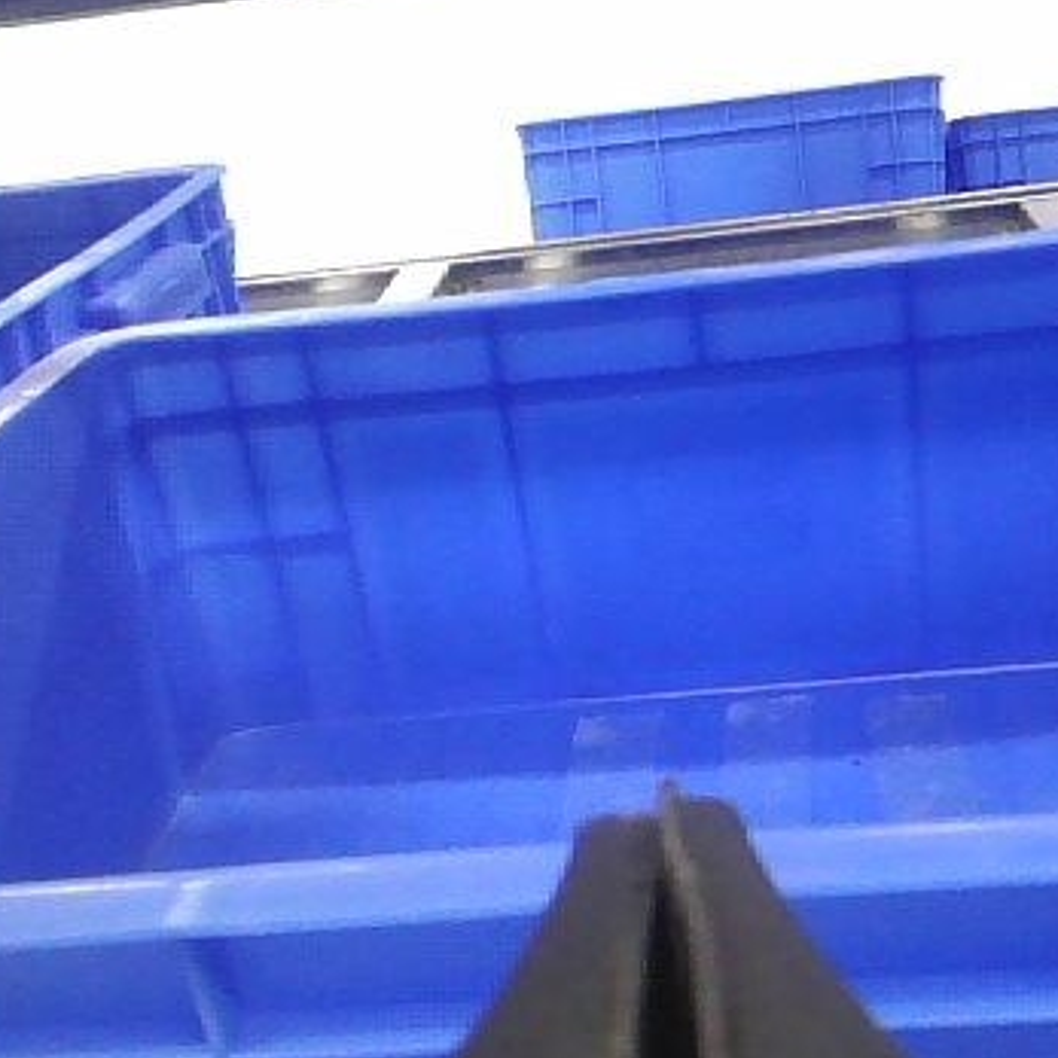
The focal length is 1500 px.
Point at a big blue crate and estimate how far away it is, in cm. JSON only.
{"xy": [861, 141], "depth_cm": 153.6}
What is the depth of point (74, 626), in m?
0.475
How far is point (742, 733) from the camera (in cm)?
53.1
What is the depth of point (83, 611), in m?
0.483
